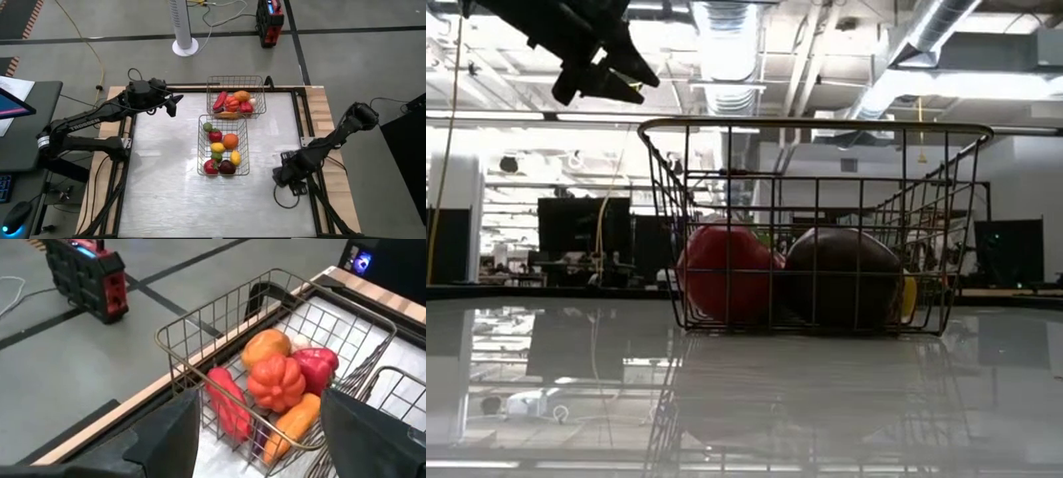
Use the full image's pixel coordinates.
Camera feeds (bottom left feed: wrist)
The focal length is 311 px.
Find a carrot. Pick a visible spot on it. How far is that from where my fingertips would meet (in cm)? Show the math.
Where the fingertips would meet: at (260, 404), depth ≈ 11.0 cm
Carrot: at (291, 422), depth ≈ 40.5 cm
Forward = object depth - fingertip depth = 40.5 - 11.0 = 29.5 cm
Right of the fingertips ≈ 6.8 cm
Down from the fingertips ≈ 7.5 cm
Straight-line distance = √(forward² + right² + down²) = √(29.5² + 6.8² + 7.5²) = 31.2 cm
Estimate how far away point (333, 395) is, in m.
0.098
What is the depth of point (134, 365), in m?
1.596
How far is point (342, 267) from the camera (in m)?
2.110
